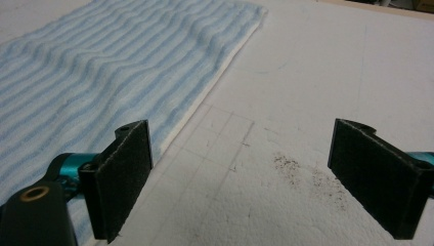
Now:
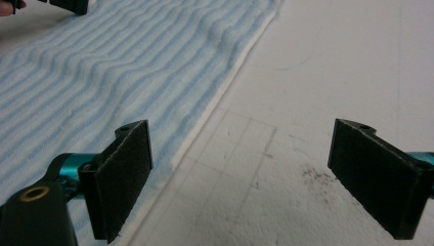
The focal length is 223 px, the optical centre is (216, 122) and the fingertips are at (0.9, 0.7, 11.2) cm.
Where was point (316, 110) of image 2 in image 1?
[289, 108]
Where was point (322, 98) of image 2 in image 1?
[295, 99]
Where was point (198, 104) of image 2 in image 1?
[185, 99]
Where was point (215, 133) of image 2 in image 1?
[200, 125]
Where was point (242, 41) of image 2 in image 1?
[228, 46]
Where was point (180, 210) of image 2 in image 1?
[165, 189]
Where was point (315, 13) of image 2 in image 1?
[294, 26]
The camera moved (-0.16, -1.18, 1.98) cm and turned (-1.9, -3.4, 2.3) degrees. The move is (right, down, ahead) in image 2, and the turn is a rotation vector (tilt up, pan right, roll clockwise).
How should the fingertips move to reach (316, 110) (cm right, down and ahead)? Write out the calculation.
Match in image 1: (289, 108)
Lens distortion: small
Without the rotation = (289, 108) rotated by (1.9, 3.4, -2.3) degrees = (303, 97)
Parallax in x = 303 - 316 = -13 px
Pixels from centre = 303 - 216 = 87 px
Depth = (focal length × move right - pixels from centre × move ahead) / parallax = (223 × (-0.16) - 87 × 1.98) / (-13) = (-35.68 - 172.26) / (-13) = -207.94 / (-13) = 16.0 cm
Right of the camera = (x - centre x) × depth / focal length = (316 - 216) × 16.0 / 223 = 7.2 cm
Down from the camera = (y - centre y) × depth / focal length = (110 - 122) × 16.0 / 223 = -0.9 cm
Offset = (right, down, depth) - fingertips = (7.2, -0.9, 16.0) - (0.9, 0.7, 11.2) = (6.3, -1.6, 4.8) cm
If I closed now, would that point be between the fingertips? no
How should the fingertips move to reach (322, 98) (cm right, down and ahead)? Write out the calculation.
Match in image 1: (295, 99)
Lens distortion: small
Without the rotation = (295, 99) rotated by (1.9, 3.4, -2.3) degrees = (309, 87)
Parallax in x = 309 - 322 = -13 px
Pixels from centre = 309 - 216 = 93 px
Depth = (focal length × move right - pixels from centre × move ahead) / parallax = (223 × (-0.16) - 93 × 1.98) / (-13) = (-35.68 - 184.14) / (-13) = -219.82 / (-13) = 16.9 cm
Right of the camera = (x - centre x) × depth / focal length = (322 - 216) × 16.9 / 223 = 8.0 cm
Down from the camera = (y - centre y) × depth / focal length = (98 - 122) × 16.9 / 223 = -1.8 cm
Offset = (right, down, depth) - fingertips = (8.0, -1.8, 16.9) - (0.9, 0.7, 11.2) = (7.1, -2.5, 5.7) cm
If I closed now, would that point be between the fingertips? no
